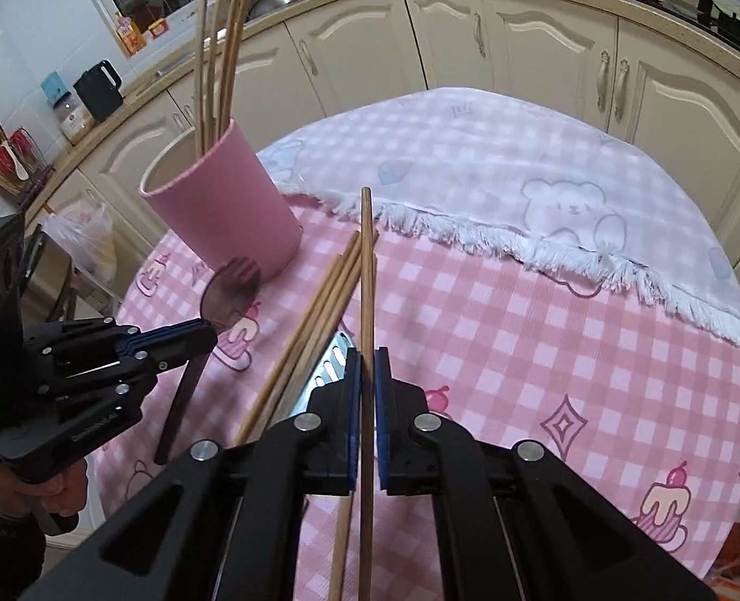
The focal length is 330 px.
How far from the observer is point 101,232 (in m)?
0.871

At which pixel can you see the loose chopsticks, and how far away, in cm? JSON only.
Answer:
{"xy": [322, 315], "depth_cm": 21.0}

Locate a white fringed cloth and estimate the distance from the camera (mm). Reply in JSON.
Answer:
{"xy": [472, 159], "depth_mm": 244}

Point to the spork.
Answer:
(233, 288)

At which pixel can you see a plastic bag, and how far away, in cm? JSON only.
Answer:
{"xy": [85, 245], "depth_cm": 82.8}

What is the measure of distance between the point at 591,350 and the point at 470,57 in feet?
3.272

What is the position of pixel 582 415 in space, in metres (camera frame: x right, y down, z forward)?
(0.110, 0.062, 0.139)

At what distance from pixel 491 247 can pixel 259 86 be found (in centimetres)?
104.2

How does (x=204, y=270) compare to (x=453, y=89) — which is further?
(x=453, y=89)

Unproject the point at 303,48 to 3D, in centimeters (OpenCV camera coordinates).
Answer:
(-21.7, -81.2, 83.5)

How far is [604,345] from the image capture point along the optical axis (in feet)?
0.496

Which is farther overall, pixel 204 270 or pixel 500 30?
pixel 500 30

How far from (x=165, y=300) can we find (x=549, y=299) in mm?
315

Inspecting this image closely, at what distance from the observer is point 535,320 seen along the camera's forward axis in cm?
17.3

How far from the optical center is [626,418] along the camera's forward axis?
12.9 centimetres

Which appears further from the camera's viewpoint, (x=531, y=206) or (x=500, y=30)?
(x=500, y=30)

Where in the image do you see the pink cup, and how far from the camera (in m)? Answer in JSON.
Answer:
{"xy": [225, 207], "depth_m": 0.187}

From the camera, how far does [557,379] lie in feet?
0.502

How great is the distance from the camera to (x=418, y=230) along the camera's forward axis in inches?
8.87

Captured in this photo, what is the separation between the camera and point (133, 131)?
0.776 m

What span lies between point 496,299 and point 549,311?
0.109ft

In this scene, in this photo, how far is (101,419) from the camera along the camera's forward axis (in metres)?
0.098
